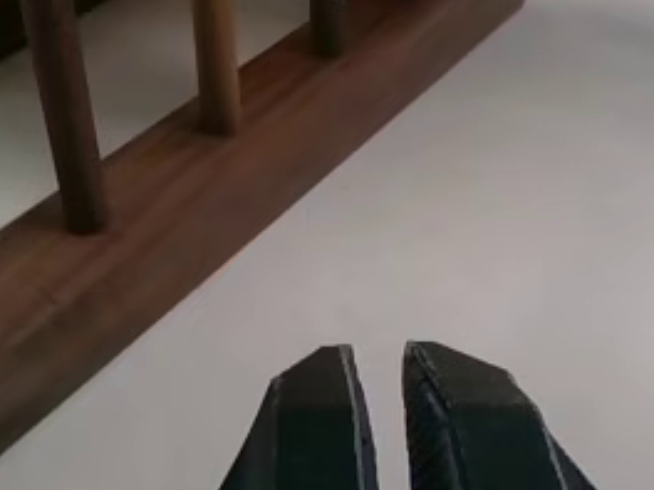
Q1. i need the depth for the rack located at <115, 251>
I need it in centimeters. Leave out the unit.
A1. 15.9

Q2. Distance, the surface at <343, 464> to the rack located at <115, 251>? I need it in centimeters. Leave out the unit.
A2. 9.5

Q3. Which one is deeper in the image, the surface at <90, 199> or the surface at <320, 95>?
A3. surface at <320, 95>

